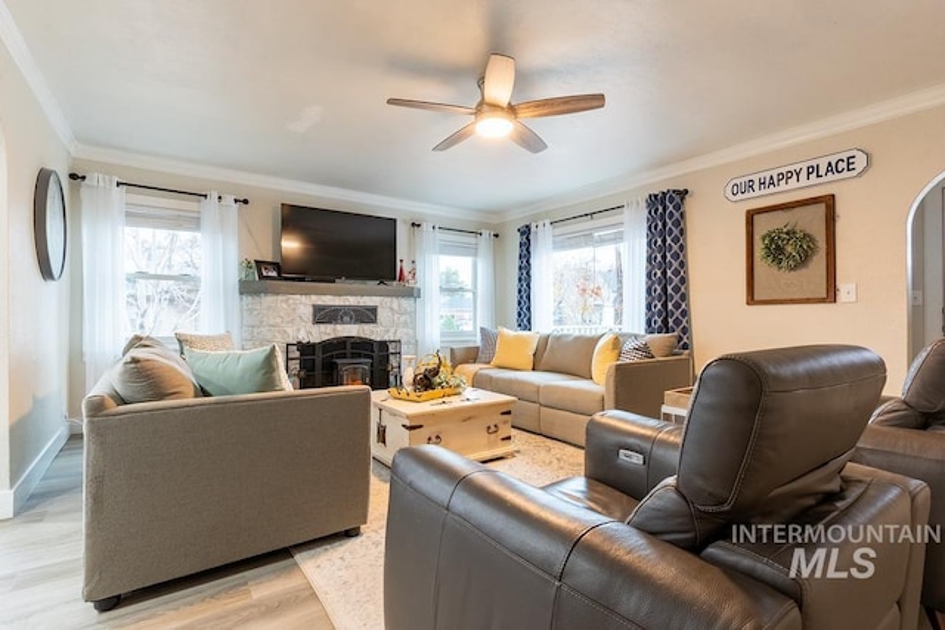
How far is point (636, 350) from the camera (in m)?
3.70
